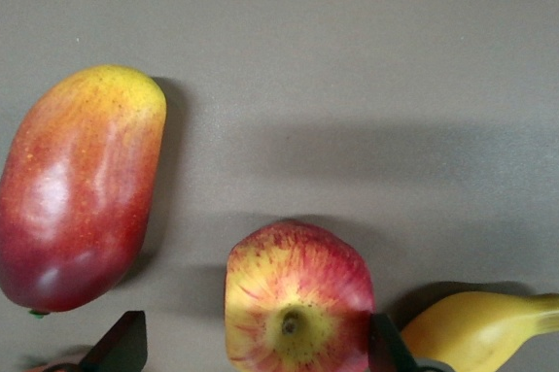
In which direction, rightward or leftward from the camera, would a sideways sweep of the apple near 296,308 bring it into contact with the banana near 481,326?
rightward
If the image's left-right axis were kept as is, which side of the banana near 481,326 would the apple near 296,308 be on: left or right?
left
